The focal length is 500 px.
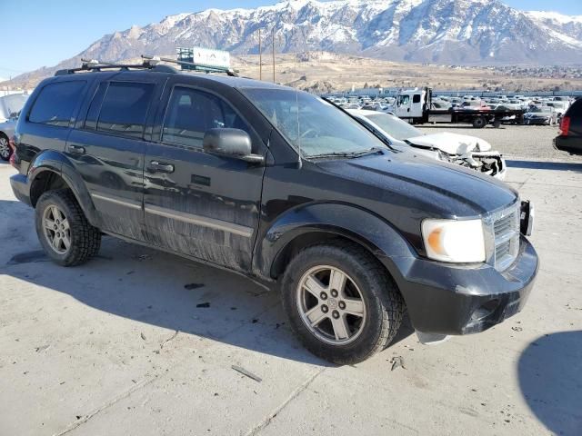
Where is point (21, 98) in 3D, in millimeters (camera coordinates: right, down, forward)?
(-8400, -3726, 15719)

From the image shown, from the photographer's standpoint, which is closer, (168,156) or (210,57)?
(168,156)

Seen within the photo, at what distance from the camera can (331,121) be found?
13.7ft

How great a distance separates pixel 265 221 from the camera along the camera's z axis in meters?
3.42

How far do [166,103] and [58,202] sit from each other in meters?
1.58

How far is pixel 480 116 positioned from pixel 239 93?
2661 cm

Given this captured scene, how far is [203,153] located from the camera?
3709mm

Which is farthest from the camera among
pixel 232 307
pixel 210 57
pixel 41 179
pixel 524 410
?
pixel 210 57

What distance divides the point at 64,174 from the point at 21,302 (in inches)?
46.9

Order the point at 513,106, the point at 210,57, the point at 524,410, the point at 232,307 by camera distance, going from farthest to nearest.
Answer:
the point at 513,106
the point at 210,57
the point at 232,307
the point at 524,410

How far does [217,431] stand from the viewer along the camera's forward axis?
2639 mm

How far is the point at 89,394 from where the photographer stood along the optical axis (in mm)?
2922

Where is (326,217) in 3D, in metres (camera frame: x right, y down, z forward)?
(0.22, 0.00, 3.12)

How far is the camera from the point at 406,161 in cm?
374

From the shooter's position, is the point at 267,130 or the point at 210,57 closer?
the point at 267,130

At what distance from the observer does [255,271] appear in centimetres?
357

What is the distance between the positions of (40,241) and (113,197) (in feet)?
4.33

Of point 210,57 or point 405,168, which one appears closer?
point 405,168

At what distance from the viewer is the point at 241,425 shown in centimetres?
268

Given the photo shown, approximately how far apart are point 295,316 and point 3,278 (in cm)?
298

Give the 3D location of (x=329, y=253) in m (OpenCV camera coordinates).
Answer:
(0.24, 0.22, 3.12)

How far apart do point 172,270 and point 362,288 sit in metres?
2.44

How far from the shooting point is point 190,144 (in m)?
3.82
